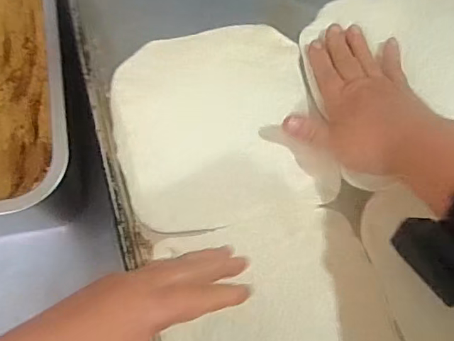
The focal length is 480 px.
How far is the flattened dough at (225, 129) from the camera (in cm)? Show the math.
Endpoints: (112, 137), (307, 94)
Physical size ≈ 18.1 cm
Size in pixels = √((307 − 112)² + (137 − 94)²) = 200 px
Depth = focal length × physical size ÷ size in pixels = 480 × 18.1 ÷ 200 = 43.4 cm
